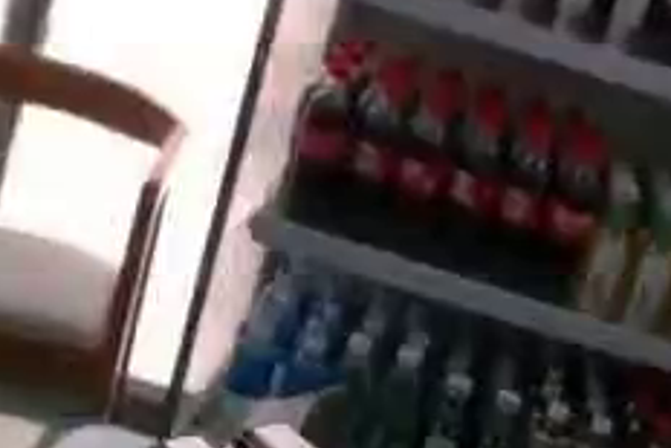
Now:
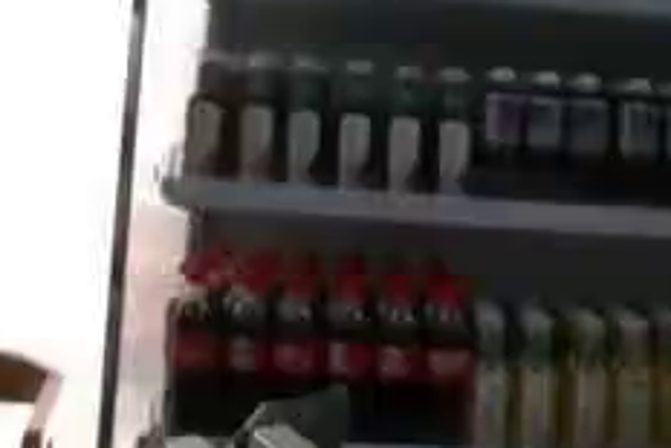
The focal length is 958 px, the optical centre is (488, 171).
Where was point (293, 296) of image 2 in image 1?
[429, 112]
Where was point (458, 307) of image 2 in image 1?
[595, 168]
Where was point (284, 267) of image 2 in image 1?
[425, 77]
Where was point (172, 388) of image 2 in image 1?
[292, 174]
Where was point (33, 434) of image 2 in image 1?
[152, 185]
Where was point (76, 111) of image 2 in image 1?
out of view
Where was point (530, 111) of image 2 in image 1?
out of view
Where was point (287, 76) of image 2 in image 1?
out of view
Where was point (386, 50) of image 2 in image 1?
out of view
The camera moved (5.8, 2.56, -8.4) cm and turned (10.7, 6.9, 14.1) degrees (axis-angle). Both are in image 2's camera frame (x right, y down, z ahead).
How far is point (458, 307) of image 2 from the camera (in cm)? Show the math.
In image 1: (595, 168)
Lens distortion: small
Without the rotation = (595, 168) rotated by (-10.7, -6.9, -14.1) degrees = (499, 335)
Parallax in x = 499 - 458 = 41 px
Pixels from centre = 499 - 488 = 11 px
Depth = (focal length * move right - pixels from centre * move ahead) / parallax = (958 * 5.8 - 11 * (-8.4)) / 41 = (5556.4 - (-92.4)) / 41 = 5648.8 / 41 = 137.8 cm
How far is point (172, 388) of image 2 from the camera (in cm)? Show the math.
In image 1: (292, 174)
Lens distortion: small
Without the rotation = (292, 174) rotated by (-10.7, -6.9, -14.1) degrees = (193, 422)
Parallax in y = 422 - 388 = 34 px
Pixels from centre = 422 - 171 = 251 px
Depth = (focal length * move down - pixels from centre * move ahead) / parallax = (958 * 2.56 - 251 * (-8.4)) / 34 = (2452.48 - (-2108.4)) / 34 = 4560.88 / 34 = 134.1 cm
